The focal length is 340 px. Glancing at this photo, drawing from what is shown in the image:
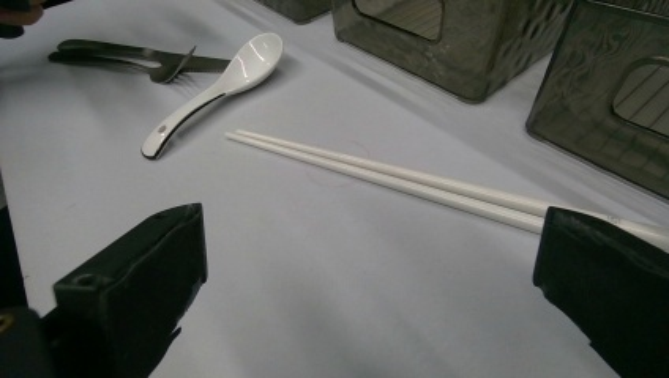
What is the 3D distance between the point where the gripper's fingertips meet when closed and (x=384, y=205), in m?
0.070

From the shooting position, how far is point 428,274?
0.153 m

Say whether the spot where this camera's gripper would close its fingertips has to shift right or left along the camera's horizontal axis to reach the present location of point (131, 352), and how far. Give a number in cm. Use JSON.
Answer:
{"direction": "left", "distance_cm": 4.3}

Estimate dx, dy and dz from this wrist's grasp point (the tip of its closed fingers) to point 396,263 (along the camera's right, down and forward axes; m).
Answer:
(0.020, 0.028, 0.046)

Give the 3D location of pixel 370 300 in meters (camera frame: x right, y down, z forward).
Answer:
(0.016, 0.048, 0.149)

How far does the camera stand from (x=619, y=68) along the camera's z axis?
14.9cm

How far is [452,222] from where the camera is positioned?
0.168 meters

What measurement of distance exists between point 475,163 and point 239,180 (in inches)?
5.39

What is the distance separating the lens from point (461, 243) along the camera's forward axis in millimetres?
161

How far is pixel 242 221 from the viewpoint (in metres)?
0.185

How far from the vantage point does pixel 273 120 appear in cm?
23.9

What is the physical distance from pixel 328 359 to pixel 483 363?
2.31 inches

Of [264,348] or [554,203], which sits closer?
[264,348]

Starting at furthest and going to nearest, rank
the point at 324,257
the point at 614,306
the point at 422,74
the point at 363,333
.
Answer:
1. the point at 422,74
2. the point at 324,257
3. the point at 363,333
4. the point at 614,306

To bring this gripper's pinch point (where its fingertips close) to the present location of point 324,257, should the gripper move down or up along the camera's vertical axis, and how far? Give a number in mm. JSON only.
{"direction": "down", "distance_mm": 26}

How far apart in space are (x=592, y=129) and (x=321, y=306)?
0.160 m

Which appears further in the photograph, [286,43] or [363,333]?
[286,43]

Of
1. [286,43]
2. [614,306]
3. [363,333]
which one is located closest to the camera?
[614,306]

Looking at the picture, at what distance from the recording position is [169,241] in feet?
0.215

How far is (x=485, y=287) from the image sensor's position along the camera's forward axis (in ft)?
0.479

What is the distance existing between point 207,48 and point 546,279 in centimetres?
33.1

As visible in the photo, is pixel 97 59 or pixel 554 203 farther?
pixel 97 59

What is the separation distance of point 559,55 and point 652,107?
0.240 feet

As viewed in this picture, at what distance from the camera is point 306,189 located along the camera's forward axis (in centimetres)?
19.4

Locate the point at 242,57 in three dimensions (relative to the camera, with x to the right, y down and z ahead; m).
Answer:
(-0.074, -0.106, 0.275)

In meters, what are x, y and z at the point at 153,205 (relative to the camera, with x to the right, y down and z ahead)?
(-0.106, 0.010, 0.201)

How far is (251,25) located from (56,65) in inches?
7.59
